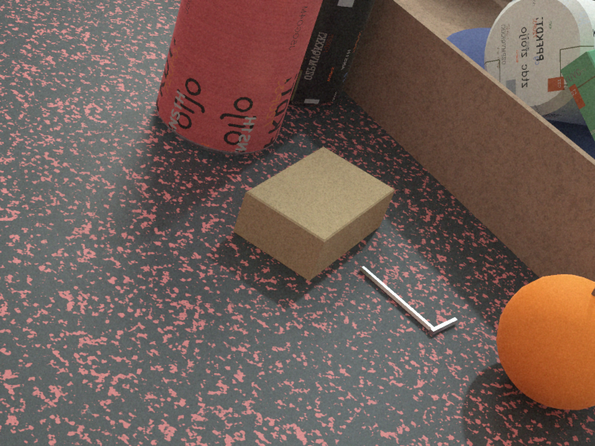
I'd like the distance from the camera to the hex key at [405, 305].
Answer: roughly 0.513 metres
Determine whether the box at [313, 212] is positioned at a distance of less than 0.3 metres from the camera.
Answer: no
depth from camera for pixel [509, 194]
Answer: roughly 0.586 metres
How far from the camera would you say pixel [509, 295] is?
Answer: roughly 0.553 metres
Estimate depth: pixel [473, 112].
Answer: roughly 0.601 metres
